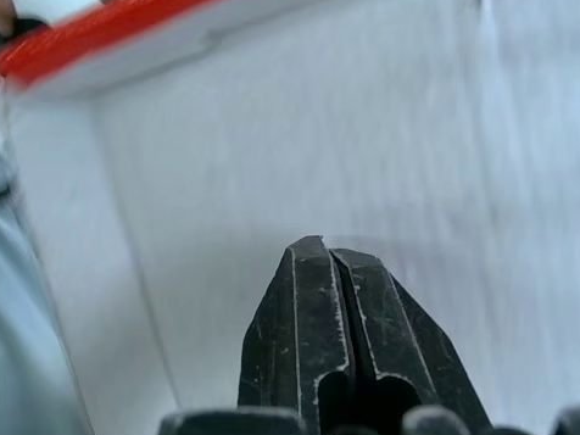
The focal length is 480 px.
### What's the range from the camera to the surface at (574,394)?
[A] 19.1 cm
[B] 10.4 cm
B

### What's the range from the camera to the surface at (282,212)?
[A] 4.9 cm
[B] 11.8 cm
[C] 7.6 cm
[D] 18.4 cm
B

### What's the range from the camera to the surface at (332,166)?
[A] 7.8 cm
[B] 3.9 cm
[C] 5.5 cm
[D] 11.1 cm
D

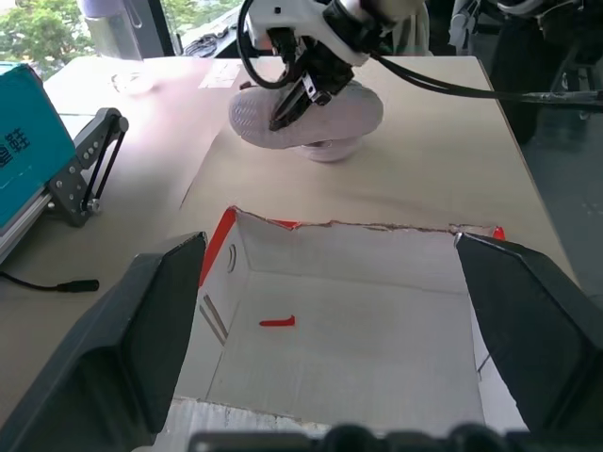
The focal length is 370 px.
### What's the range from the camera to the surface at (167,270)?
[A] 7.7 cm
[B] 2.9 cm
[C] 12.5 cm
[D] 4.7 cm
A

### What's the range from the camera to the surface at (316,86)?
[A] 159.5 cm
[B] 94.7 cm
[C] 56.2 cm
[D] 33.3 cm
D

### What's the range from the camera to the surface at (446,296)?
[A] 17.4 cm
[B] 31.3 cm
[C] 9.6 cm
B

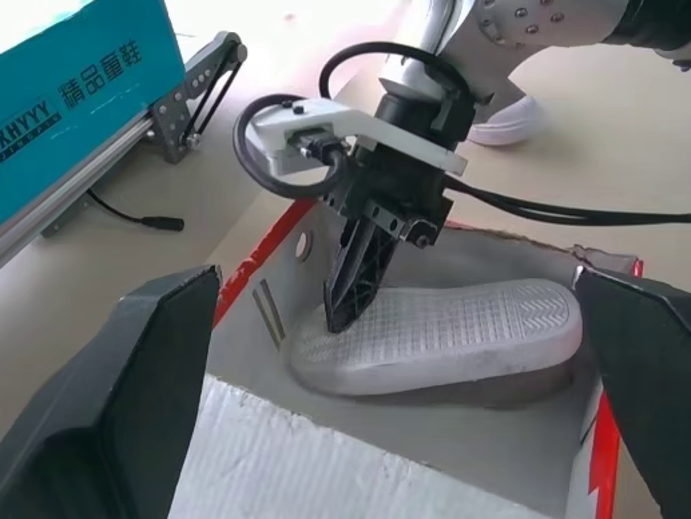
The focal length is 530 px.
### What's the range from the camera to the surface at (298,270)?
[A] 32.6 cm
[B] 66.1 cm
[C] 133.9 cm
A

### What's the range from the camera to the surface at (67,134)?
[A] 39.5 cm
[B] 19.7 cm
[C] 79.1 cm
A

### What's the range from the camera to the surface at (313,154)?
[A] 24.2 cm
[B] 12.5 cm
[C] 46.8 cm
A

